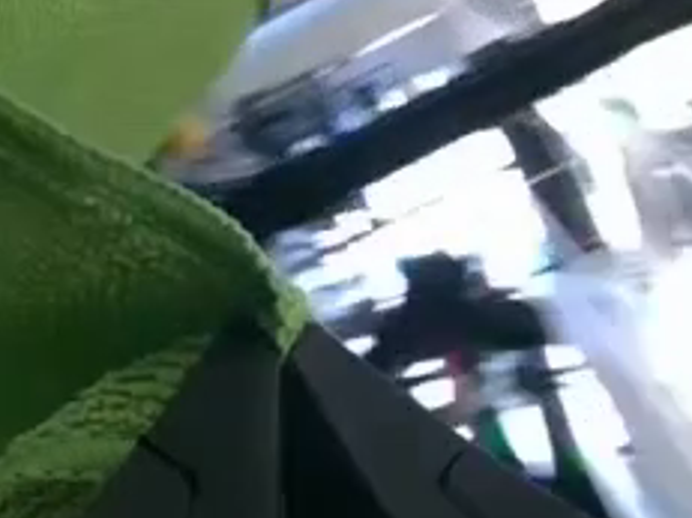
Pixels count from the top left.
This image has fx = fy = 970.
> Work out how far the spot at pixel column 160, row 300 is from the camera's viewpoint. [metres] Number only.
0.113
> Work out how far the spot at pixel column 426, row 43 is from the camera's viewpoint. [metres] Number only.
4.469
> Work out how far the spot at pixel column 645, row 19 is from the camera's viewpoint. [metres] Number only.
0.633
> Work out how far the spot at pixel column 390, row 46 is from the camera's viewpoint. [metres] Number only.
4.481
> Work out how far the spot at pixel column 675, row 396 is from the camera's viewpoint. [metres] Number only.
4.275
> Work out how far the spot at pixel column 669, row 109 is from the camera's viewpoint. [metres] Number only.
3.652
